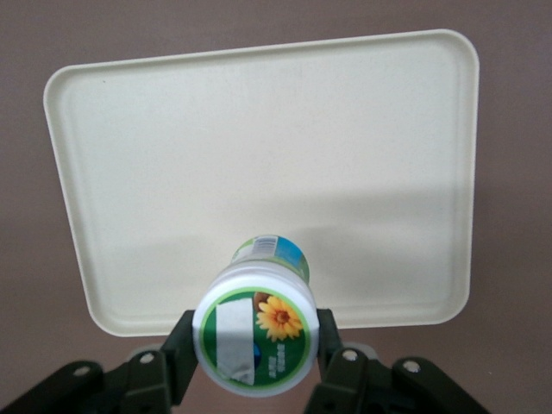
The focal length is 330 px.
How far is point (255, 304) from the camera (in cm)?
13.6
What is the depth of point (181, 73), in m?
0.30
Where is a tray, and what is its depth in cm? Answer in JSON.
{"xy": [334, 146], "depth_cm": 30.7}
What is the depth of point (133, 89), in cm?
30.5
